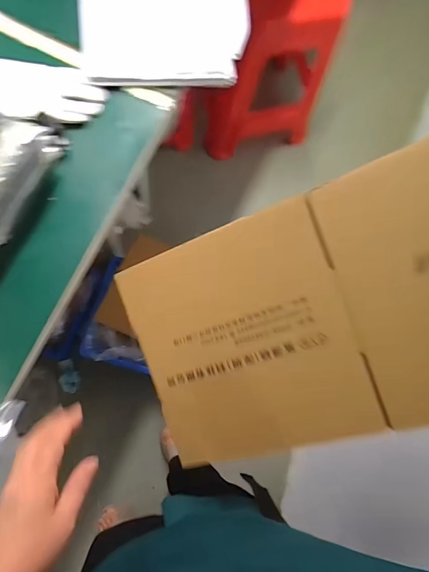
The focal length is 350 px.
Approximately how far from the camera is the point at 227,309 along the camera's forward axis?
1.413 ft

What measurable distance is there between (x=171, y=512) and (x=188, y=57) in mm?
679

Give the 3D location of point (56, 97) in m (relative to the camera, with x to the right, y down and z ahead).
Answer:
(-0.236, -0.275, 0.528)

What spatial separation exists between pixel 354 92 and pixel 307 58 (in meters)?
0.46

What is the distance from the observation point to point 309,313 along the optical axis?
396mm

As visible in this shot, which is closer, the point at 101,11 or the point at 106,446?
the point at 101,11

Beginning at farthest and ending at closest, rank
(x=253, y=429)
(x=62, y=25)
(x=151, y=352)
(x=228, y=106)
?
(x=228, y=106) → (x=62, y=25) → (x=151, y=352) → (x=253, y=429)

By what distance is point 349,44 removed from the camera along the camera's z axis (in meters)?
1.58

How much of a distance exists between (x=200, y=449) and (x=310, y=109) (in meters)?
1.37

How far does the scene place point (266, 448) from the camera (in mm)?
402

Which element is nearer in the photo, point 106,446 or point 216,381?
point 216,381

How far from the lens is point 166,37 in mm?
593

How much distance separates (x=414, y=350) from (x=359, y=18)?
1593 millimetres

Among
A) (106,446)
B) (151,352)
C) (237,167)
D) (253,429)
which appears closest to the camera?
(253,429)

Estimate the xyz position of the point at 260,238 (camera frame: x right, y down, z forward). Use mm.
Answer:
(50, -51, 410)

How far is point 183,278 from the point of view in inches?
17.55

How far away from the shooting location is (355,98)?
158.6 centimetres

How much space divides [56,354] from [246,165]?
3.192 feet

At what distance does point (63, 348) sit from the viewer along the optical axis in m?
1.13

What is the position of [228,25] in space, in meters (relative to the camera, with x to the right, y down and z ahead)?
(0.019, -0.412, 0.602)

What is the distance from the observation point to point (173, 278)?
448 mm

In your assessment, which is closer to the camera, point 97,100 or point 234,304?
point 234,304

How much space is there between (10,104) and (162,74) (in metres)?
0.23
